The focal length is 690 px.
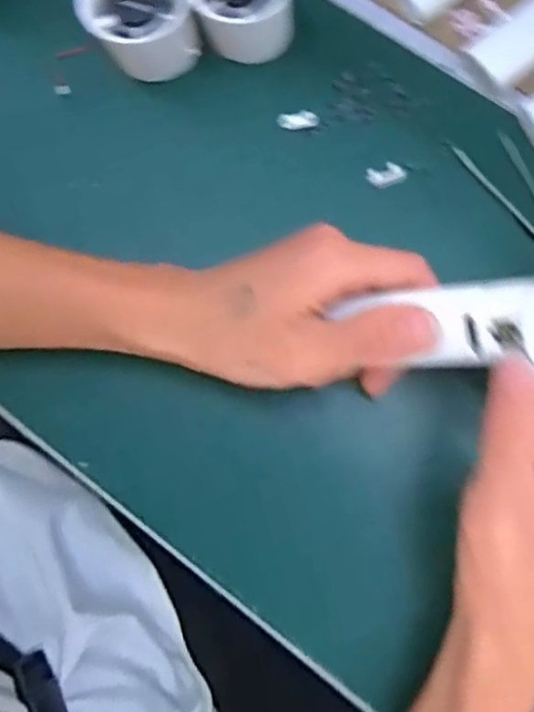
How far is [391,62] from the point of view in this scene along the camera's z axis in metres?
0.382

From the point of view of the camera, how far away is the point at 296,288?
31.1cm

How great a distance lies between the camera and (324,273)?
1.018 ft

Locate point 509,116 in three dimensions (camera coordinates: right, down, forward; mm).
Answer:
(143, -140, 369)

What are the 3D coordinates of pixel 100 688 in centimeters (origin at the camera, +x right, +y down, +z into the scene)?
(-9.3, 18.5, 49.4)

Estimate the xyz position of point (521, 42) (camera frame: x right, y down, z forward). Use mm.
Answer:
(151, -184, 361)

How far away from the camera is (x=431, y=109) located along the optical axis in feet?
1.256

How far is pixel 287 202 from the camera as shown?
0.419m

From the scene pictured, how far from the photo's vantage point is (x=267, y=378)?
0.317 m

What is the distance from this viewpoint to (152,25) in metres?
0.356

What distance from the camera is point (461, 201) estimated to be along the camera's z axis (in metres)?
0.383

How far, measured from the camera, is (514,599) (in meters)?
0.277
